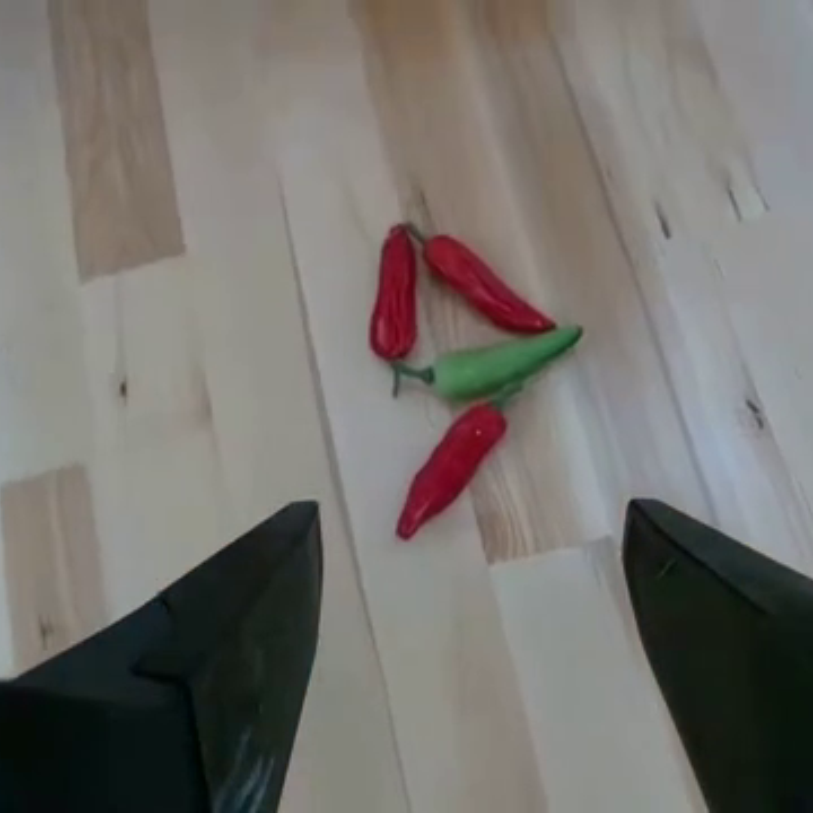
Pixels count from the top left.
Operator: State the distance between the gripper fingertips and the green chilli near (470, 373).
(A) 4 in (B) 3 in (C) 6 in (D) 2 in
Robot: (C) 6 in
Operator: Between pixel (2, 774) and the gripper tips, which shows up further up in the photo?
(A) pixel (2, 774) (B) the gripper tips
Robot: (B) the gripper tips
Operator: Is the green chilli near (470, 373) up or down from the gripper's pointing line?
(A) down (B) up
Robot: (A) down
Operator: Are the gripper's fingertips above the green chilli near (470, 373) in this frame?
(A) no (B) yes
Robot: (A) no
